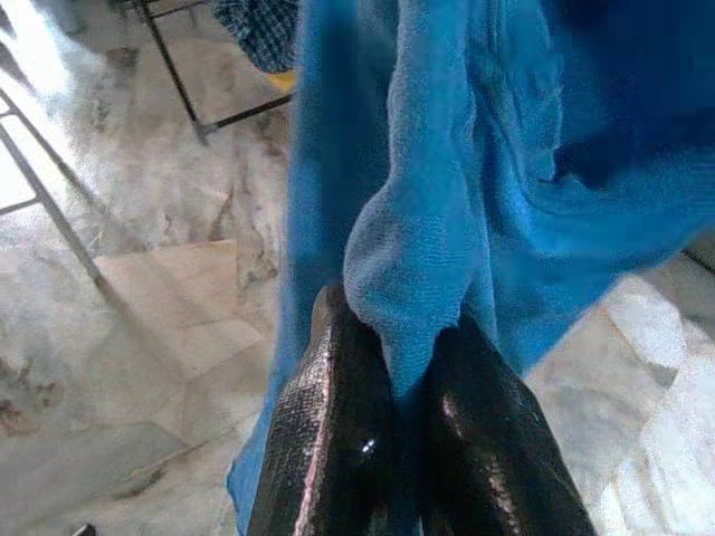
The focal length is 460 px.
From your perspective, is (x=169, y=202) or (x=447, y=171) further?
(x=169, y=202)

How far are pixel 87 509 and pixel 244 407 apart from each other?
26.9 cm

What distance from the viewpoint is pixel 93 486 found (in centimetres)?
70.5

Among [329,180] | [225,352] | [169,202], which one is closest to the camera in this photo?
[329,180]

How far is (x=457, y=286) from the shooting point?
6.6 centimetres

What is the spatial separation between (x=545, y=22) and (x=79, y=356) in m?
0.925

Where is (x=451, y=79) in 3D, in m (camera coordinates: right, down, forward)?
(0.014, -0.028, 0.068)

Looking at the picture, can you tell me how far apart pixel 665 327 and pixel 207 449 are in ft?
2.887

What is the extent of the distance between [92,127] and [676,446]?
1.479m

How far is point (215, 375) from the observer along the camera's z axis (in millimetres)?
804

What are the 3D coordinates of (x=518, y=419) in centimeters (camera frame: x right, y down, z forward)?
(2.1, 2.0, 5.9)

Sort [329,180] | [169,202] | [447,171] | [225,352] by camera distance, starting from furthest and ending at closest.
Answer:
[169,202] > [225,352] > [329,180] > [447,171]

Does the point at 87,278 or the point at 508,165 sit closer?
the point at 508,165

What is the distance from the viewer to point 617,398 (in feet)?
2.640

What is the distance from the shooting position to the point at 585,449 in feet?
2.483

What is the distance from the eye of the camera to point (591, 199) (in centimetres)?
13.4

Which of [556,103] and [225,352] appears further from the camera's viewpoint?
[225,352]

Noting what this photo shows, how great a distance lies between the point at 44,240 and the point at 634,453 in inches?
48.14

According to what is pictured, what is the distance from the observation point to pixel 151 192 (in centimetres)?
104.6

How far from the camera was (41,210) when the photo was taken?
1.015 metres

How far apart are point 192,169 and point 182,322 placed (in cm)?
41.8

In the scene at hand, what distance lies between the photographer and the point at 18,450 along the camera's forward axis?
73.1cm

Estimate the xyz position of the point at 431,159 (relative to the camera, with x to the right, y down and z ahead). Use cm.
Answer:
(1.0, -1.5, 6.4)
